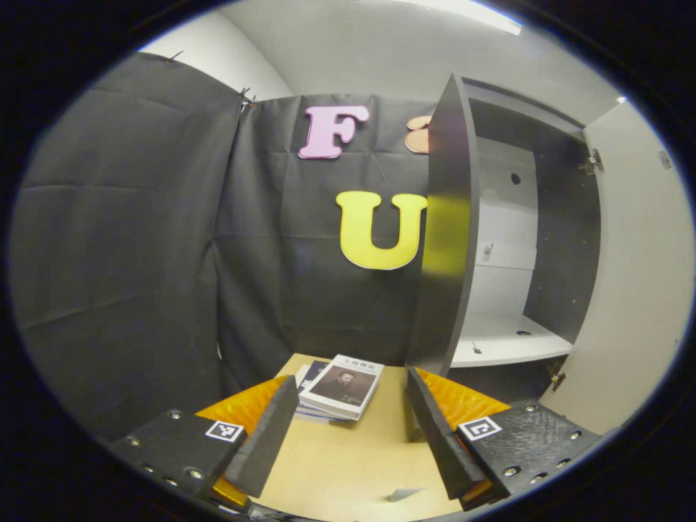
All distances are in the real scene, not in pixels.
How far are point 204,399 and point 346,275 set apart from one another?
0.898m

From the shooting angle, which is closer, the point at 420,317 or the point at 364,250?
the point at 420,317

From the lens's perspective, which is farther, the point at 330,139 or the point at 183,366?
the point at 330,139

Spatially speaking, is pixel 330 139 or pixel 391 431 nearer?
pixel 391 431

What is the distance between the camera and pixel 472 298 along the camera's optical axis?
62.9 centimetres

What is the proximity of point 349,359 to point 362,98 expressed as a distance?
4.252 feet

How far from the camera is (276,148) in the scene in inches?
34.60

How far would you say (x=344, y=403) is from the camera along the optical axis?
0.503 meters

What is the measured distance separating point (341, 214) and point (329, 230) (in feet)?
0.274

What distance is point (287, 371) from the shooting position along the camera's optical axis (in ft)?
2.602

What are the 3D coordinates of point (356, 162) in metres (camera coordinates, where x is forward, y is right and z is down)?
(0.872, 0.033, -0.462)

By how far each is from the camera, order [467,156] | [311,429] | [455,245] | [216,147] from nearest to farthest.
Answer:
[467,156] → [455,245] → [311,429] → [216,147]

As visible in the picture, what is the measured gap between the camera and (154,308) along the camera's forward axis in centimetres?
57.3

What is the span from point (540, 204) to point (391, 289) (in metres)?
0.657

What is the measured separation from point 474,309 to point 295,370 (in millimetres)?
712

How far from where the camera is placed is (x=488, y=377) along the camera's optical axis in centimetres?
54.4

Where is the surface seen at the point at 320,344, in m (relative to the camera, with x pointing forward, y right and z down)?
(0.925, -0.120, 0.402)

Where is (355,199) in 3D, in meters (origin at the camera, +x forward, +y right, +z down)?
(0.866, 0.029, -0.269)

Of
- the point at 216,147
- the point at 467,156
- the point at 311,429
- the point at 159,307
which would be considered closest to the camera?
the point at 467,156

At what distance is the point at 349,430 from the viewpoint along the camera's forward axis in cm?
50.3

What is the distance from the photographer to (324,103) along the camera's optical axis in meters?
0.872

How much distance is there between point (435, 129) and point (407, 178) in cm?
34.0

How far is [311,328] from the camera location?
0.913 m
